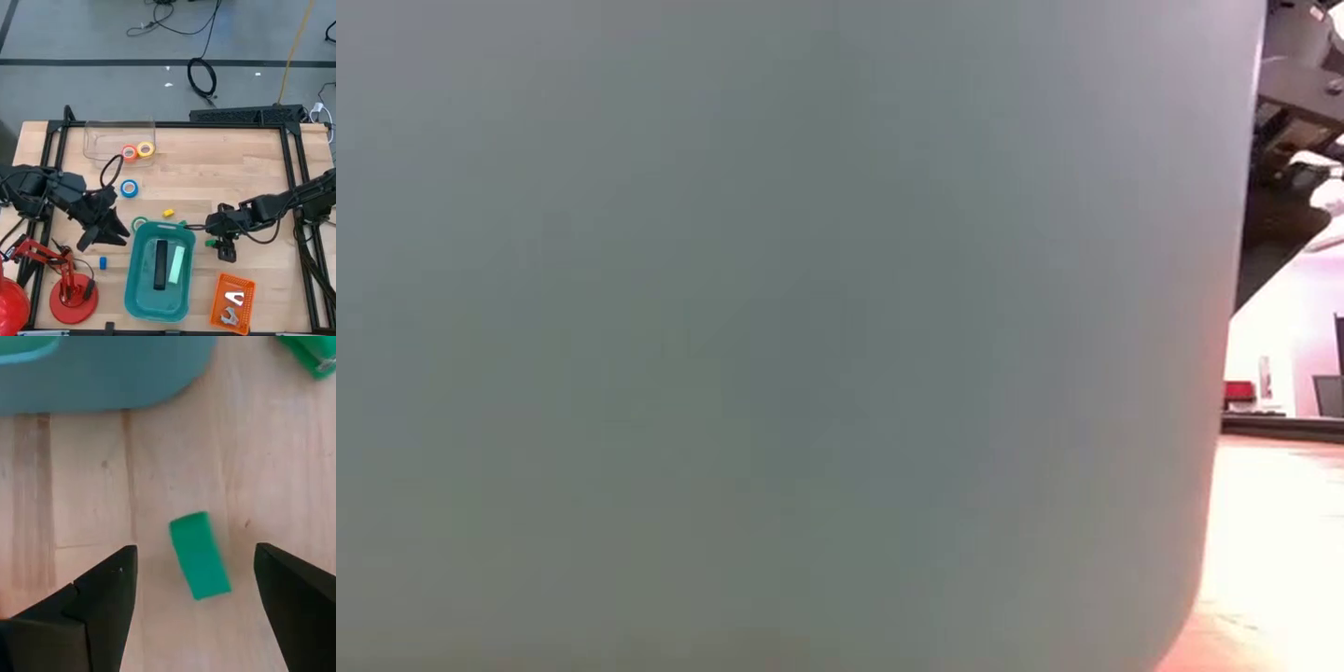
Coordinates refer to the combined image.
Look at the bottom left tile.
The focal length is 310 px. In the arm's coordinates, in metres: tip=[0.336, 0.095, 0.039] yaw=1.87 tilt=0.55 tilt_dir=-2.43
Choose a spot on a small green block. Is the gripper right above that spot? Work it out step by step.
Small green block: at (199, 557)
Where the gripper would land: (203, 554)
Gap right in the image ≈ -0.002 m
Gap up in the image ≈ -0.002 m
Image right, in the arm's axes = (cos(yaw), sin(yaw)) = (cos(1.87), sin(1.87)) = (-0.295, 0.956)
Image up, in the arm's axes = (-sin(yaw), cos(yaw)) = (-0.956, -0.295)
Move = gap right × image right + gap up × image up = -0.002 × (-0.295, 0.956) + (-0.002) × (-0.956, -0.295) = (0.003, -0.001) m
New position = tip + move = (0.336, 0.095) + (0.003, -0.001) = (0.339, 0.094) m
Length of the move = √(0.003² + (-0.001)²) = 0.003 m
Lined up (within 0.02 m)? 0.003 < 0.02, so yes
